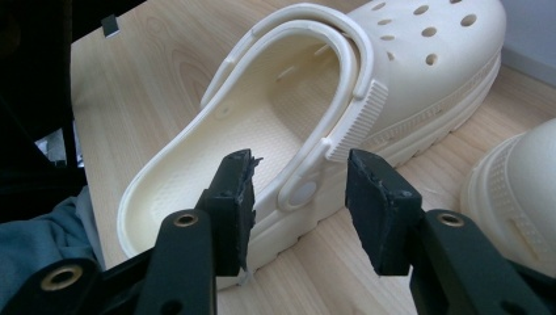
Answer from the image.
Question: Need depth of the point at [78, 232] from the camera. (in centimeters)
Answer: about 22.0 cm

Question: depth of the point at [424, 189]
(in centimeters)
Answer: about 17.6 cm

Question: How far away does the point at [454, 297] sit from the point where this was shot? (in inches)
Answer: about 2.0 in

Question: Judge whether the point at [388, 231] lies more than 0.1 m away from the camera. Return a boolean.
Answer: false

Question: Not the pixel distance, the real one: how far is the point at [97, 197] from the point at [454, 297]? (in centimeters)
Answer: about 25.9 cm

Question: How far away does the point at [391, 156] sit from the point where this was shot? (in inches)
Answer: about 6.7 in

